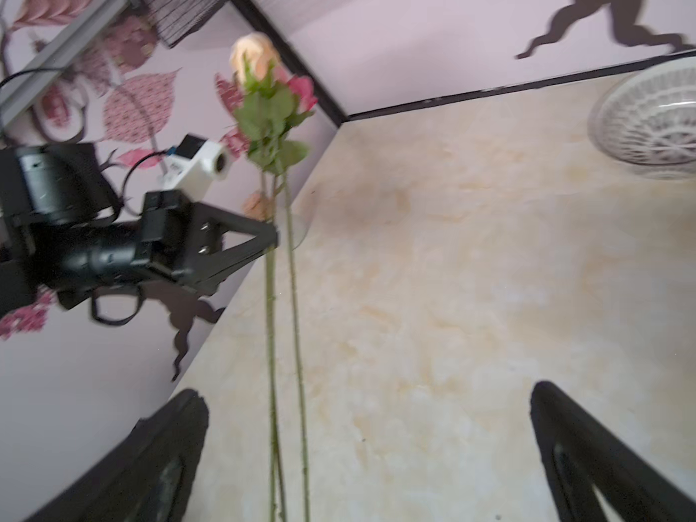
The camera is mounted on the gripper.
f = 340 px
### How far forward is the patterned bowl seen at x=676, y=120, measured from the fingertips along where the gripper points, in centimetres? No need to be exact. Number only.
26

### How much should the claw move across and up or down to aim at the patterned bowl, in centimetres? No need to be exact. Number only. Use signs: + is right and down.
[29, -2]

